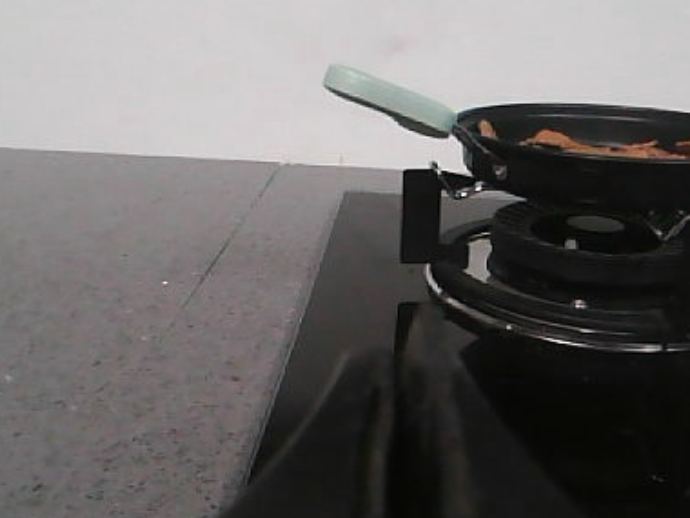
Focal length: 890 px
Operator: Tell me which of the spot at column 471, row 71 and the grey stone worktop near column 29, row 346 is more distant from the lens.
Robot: The spot at column 471, row 71
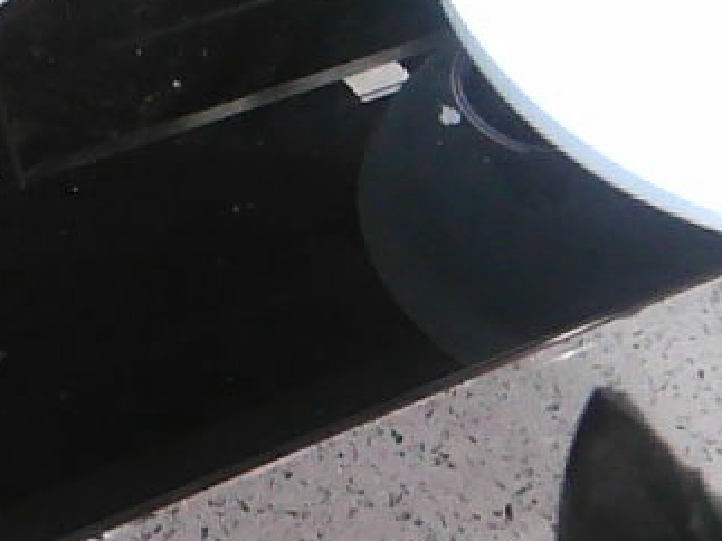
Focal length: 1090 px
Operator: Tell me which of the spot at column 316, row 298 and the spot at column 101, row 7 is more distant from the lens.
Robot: The spot at column 101, row 7
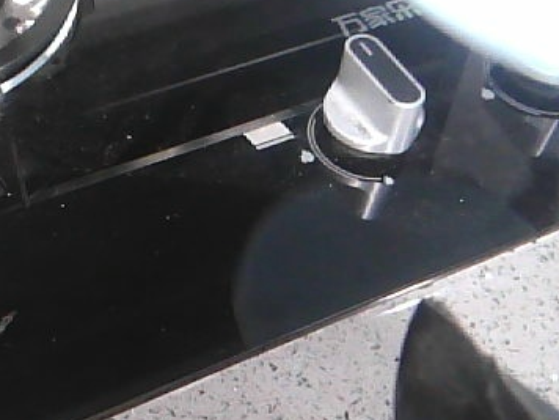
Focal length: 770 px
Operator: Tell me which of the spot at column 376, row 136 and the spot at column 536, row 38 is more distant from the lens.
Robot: The spot at column 376, row 136
